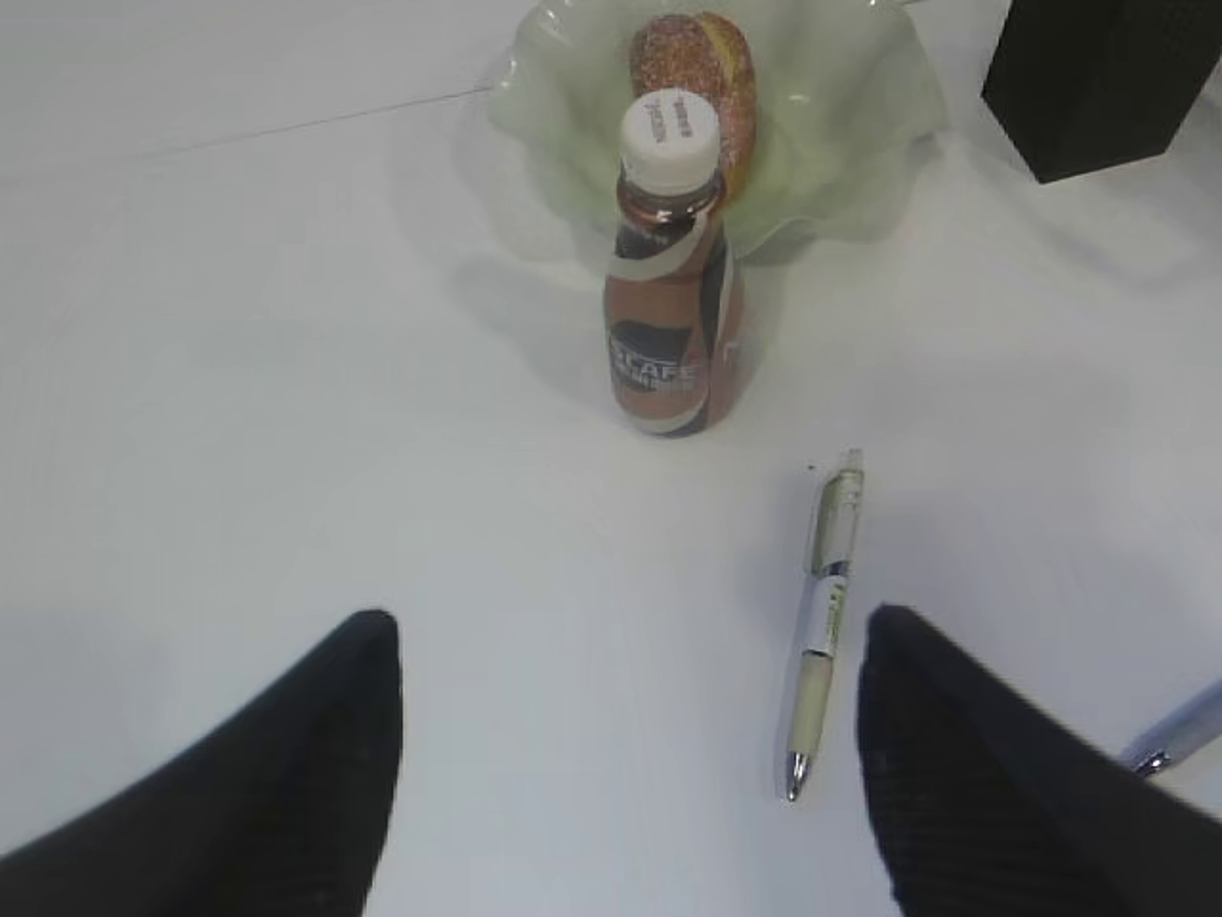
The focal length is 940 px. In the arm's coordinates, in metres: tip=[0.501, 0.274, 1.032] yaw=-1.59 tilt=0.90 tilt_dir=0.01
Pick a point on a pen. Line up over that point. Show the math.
Pen: pixel (833, 524)
Where the gripper would land: (643, 871)
Error right in the picture ≈ 0.080 m
Error up in the picture ≈ 0.131 m
Picture right, in the arm's axes = (cos(yaw), sin(yaw)) = (cos(-1.59), sin(-1.59)) = (-0.019, -1.000)
Picture up, in the arm's axes = (-sin(yaw), cos(yaw)) = (1.000, -0.019)
Move = error right × picture right + error up × picture up = 0.080 × (-0.019, -1.000) + 0.131 × (1.000, -0.019) = (0.129, -0.082) m
New position = tip + move = (0.501, 0.274) + (0.129, -0.082) = (0.630, 0.192) m
Length of the move = √(0.129² + (-0.082)²) = 0.153 m
Lined up before moving (within 0.02 m)? 0.153 ≥ 0.02, so no
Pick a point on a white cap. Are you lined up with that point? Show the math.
White cap: pixel (669, 132)
Where the gripper would land: (643, 871)
Error right in the picture ≈ 0.009 m
Error up in the picture ≈ 0.195 m
Picture right, in the arm's axes = (cos(yaw), sin(yaw)) = (cos(-1.59), sin(-1.59)) = (-0.019, -1.000)
Picture up, in the arm's axes = (-sin(yaw), cos(yaw)) = (1.000, -0.019)
Move = error right × picture right + error up × picture up = 0.009 × (-0.019, -1.000) + 0.195 × (1.000, -0.019) = (0.195, -0.013) m
New position = tip + move = (0.501, 0.274) + (0.195, -0.013) = (0.696, 0.261) m
Length of the move = √(0.195² + (-0.013)²) = 0.195 m
Lined up (within 0.02 m)? 0.195 ≥ 0.02, so no
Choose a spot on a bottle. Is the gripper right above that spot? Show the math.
Bottle: pixel (673, 297)
Where the gripper would land: (643, 871)
Error right in the picture ≈ 0.012 m
Error up in the picture ≈ 0.180 m
Picture right, in the arm's axes = (cos(yaw), sin(yaw)) = (cos(-1.59), sin(-1.59)) = (-0.019, -1.000)
Picture up, in the arm's axes = (-sin(yaw), cos(yaw)) = (1.000, -0.019)
Move = error right × picture right + error up × picture up = 0.012 × (-0.019, -1.000) + 0.180 × (1.000, -0.019) = (0.180, -0.015) m
New position = tip + move = (0.501, 0.274) + (0.180, -0.015) = (0.681, 0.259) m
Length of the move = √(0.180² + (-0.015)²) = 0.181 m
Lined up (within 0.02 m)? 0.181 ≥ 0.02, so no
